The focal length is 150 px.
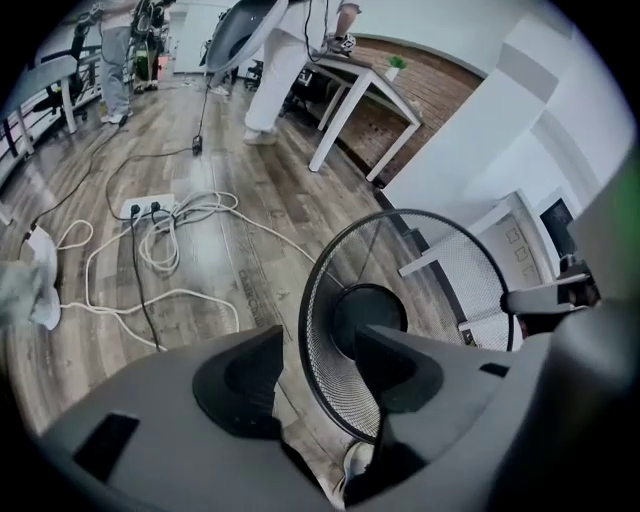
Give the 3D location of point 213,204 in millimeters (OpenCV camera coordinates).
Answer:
(-426, -199, 527)

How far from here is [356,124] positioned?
1376 millimetres

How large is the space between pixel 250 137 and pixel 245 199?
1.979ft

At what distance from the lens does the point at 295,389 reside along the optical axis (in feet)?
1.157

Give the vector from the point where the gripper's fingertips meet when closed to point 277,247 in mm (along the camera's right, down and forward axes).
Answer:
(-165, -75, 462)

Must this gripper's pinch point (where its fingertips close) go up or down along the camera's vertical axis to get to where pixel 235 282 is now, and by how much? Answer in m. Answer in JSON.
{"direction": "down", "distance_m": 0.040}

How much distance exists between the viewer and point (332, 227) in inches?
30.85

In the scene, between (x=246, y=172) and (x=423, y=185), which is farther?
(x=423, y=185)

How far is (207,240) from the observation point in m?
0.454

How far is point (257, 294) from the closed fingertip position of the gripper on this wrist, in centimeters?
40.5

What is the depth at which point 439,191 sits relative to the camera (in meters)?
0.850

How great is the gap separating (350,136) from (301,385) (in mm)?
2135

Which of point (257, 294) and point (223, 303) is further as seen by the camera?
point (257, 294)

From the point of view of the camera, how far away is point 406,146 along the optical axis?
107.2 centimetres

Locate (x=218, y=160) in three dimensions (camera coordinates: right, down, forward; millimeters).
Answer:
(-548, -512, 664)

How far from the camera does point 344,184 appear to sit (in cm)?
112.8

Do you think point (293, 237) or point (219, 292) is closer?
point (219, 292)

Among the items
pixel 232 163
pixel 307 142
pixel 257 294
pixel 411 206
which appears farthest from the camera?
pixel 307 142

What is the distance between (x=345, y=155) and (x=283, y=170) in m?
1.088

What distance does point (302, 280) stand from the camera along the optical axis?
551 mm

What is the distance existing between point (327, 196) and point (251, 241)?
23.07 inches

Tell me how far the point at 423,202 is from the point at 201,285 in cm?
136.4

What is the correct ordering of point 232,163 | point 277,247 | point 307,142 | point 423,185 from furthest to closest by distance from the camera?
1. point 307,142
2. point 423,185
3. point 232,163
4. point 277,247

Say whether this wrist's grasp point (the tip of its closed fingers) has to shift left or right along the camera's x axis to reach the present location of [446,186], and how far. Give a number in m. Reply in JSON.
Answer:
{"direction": "right", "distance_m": 0.880}

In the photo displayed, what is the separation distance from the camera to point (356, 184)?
123.8cm

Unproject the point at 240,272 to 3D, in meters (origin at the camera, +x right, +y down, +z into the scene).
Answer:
(-0.254, 0.064, 0.461)

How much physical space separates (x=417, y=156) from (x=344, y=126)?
3.623ft
